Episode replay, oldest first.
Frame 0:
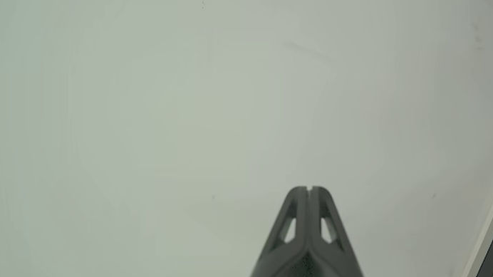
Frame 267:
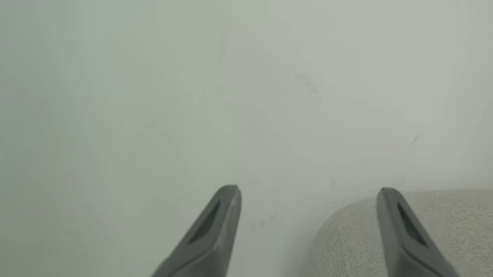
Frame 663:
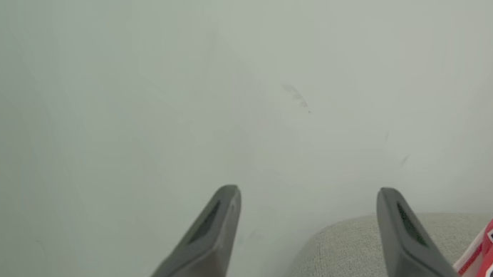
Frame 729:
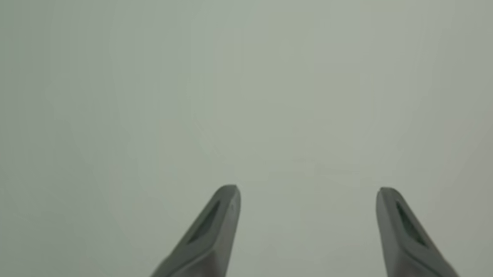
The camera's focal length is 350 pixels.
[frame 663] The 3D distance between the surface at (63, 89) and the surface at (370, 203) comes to 42.8 centimeters.
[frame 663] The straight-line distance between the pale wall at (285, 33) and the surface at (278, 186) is 20.4 centimeters.
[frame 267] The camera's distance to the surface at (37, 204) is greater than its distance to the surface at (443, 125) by 8.8 centimeters.
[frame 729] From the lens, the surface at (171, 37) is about 57.7 centimeters away.
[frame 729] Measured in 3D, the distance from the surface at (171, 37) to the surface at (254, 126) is 18.4 centimeters.
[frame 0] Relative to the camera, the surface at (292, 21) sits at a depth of 51.6 centimeters.
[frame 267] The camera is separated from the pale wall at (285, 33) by 44.3 centimeters.
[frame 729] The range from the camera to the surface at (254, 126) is 56.1 centimeters.
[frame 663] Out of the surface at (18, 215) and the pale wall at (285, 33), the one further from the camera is the surface at (18, 215).
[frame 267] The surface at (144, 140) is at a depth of 50.8 centimeters.
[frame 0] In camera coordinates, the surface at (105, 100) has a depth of 59.7 centimeters.
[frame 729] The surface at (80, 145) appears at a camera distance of 59.9 centimeters.
